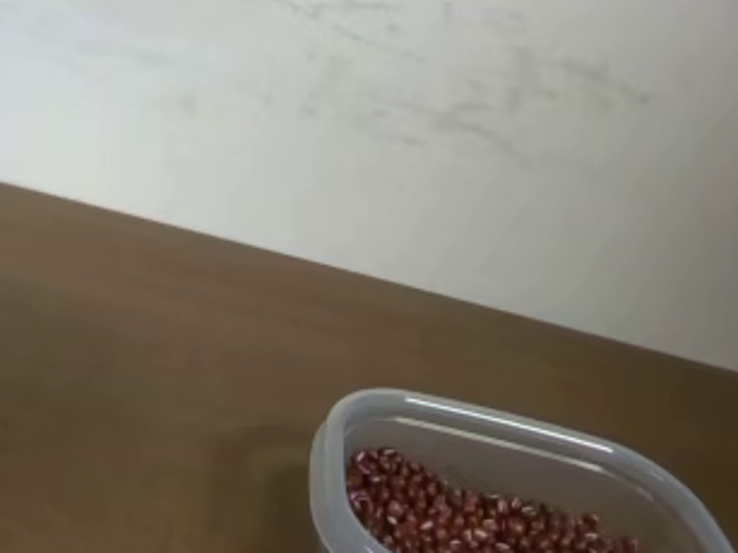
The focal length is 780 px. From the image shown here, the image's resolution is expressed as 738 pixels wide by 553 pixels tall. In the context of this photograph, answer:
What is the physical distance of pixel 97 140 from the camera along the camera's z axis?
584 mm

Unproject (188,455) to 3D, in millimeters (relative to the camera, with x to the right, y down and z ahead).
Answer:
(-89, 89, 376)

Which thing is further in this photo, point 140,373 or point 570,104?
point 570,104

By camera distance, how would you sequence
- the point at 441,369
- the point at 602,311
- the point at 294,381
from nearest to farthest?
the point at 294,381
the point at 441,369
the point at 602,311

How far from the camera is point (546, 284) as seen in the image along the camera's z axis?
653 mm

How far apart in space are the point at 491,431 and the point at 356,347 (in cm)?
19.1

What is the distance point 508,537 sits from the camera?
0.335 m

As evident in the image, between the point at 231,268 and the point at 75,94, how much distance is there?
0.177 metres

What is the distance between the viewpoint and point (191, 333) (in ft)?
1.570

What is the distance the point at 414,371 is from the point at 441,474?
18.0 cm

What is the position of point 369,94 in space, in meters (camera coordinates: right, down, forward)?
(-0.003, -0.131, 0.584)

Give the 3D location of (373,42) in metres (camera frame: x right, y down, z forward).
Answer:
(0.001, -0.165, 0.569)

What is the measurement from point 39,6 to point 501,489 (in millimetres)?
454

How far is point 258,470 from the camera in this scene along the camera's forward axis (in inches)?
15.08

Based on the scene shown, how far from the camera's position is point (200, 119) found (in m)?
0.582

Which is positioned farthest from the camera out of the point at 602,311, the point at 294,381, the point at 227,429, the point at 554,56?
the point at 602,311

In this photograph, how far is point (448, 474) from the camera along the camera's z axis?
350 millimetres

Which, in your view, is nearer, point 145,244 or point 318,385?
point 318,385

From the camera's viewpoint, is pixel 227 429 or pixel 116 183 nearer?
pixel 227 429

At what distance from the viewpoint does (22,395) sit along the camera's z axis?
37.3cm

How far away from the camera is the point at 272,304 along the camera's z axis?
550 millimetres

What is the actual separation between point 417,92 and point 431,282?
0.496 ft

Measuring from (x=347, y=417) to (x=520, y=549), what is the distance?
0.092 meters
